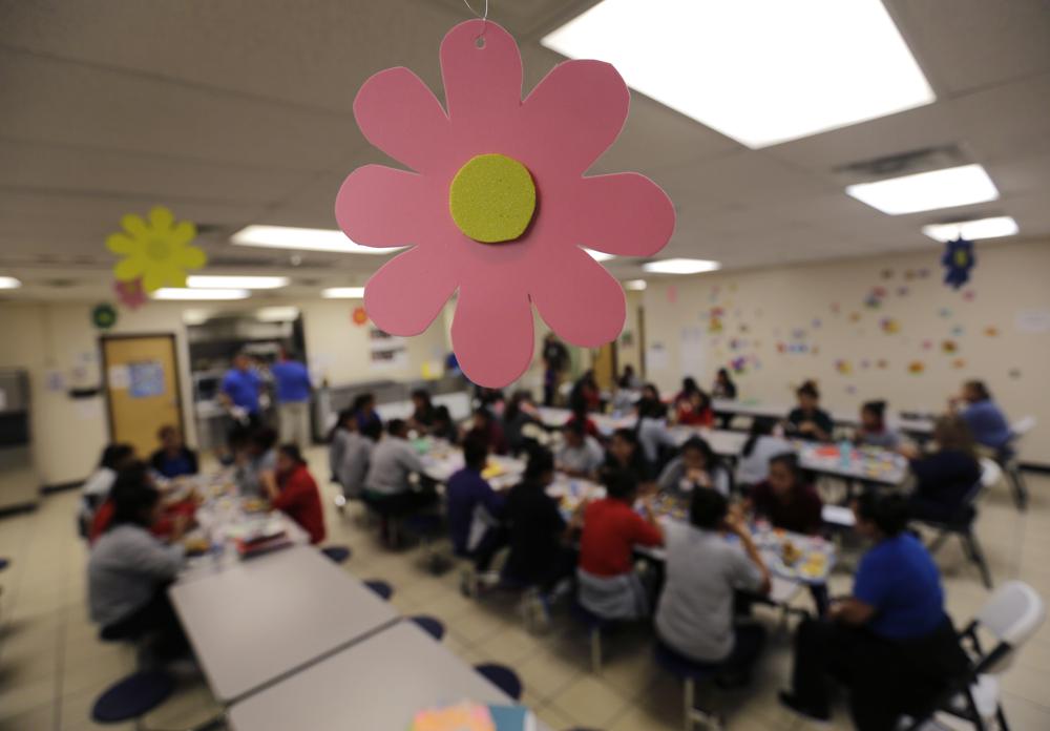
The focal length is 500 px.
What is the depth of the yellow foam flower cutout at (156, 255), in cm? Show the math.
Endpoints: (114, 275), (204, 251)
Real span ≈ 31.7 cm
Span in the image = √((204 - 114)² + (275 - 251)²) = 93 px
Depth = focal length × real span / span in the image = 500 × 31.7 / 93 = 170.4 cm
